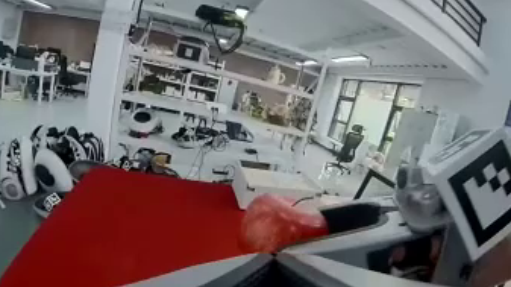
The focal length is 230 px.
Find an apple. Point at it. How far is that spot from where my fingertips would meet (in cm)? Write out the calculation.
Where the fingertips would meet: pixel (286, 246), depth ≈ 11.0 cm
Apple: pixel (275, 222), depth ≈ 17.8 cm
Ahead = object depth − fingertip depth = 17.8 − 11.0 = 6.8 cm
Right of the fingertips ≈ -0.4 cm
Down from the fingertips ≈ 1.3 cm
Distance = √(ahead² + right² + down²) = √(6.8² + (-0.4)² + 1.3²) = 6.9 cm
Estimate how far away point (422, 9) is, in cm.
238.4
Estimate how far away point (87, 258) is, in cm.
29.4
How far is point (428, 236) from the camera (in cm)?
13.6
